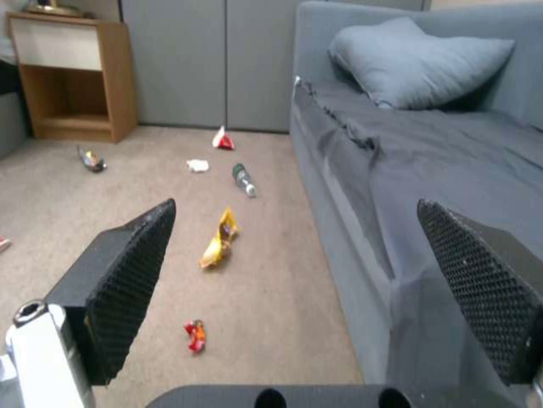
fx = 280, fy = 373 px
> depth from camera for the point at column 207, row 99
167 cm.
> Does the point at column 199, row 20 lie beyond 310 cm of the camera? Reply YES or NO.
NO.
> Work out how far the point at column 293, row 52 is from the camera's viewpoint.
159 cm.
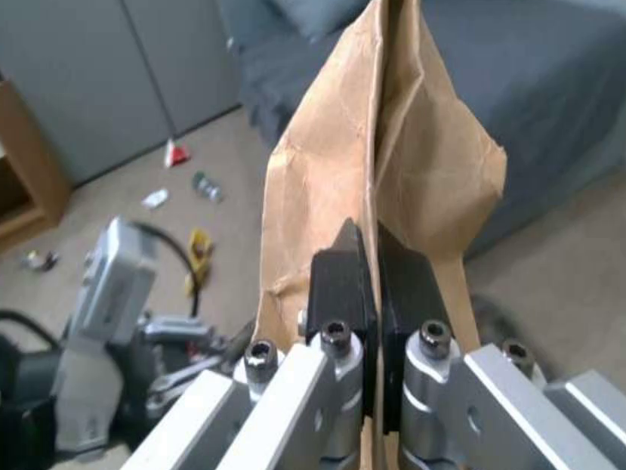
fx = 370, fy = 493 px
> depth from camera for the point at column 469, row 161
16 cm.
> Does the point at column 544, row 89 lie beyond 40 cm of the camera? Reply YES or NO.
YES.
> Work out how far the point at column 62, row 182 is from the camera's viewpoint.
178 cm.
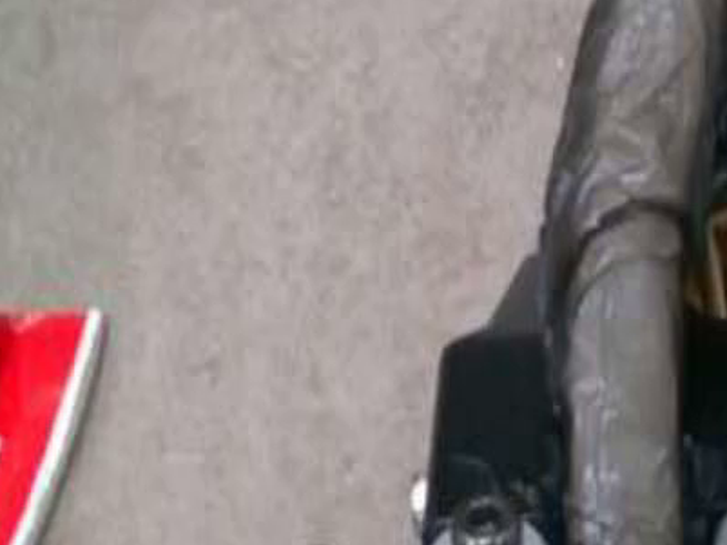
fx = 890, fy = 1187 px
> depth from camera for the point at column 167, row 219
61 cm.
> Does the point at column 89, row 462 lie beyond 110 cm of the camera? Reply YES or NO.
NO.
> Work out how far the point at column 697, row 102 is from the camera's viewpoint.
12 cm.
